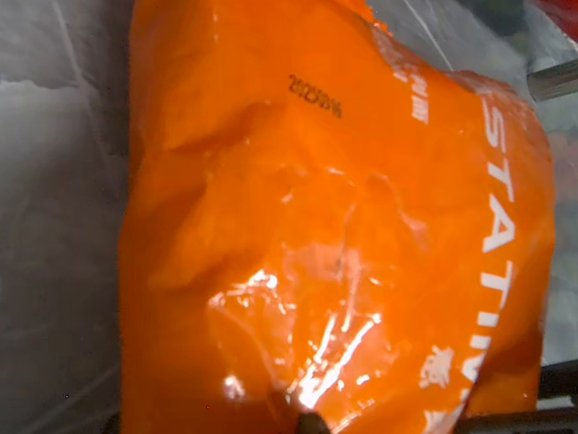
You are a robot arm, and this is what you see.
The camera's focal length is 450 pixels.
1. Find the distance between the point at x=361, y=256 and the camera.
roughly 10.6 cm
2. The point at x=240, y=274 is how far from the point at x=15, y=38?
roughly 7.8 cm
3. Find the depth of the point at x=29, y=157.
roughly 9.9 cm
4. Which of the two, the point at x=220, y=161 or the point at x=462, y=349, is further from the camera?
the point at x=462, y=349
